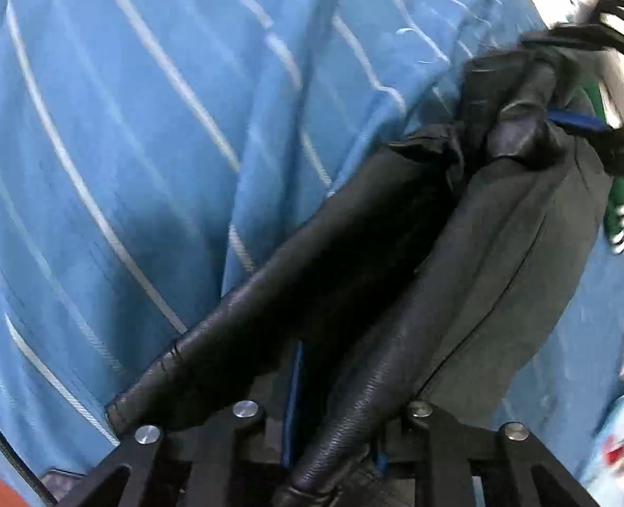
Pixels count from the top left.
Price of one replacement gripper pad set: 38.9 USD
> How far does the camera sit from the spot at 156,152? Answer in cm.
10.8 cm
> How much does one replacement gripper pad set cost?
One replacement gripper pad set costs 38.9 USD.
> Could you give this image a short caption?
Grippers handling a dark garment over striped fabric
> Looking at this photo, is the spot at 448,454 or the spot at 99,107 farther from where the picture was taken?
The spot at 99,107
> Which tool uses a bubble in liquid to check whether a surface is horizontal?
A spirit level
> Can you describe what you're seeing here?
A dark black and grey garment is stretched between a black gripper at the bottom and another one at the upper right, above a blue cloth with pale stripes.
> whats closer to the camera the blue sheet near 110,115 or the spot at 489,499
The spot at 489,499
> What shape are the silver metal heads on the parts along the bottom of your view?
They are round.
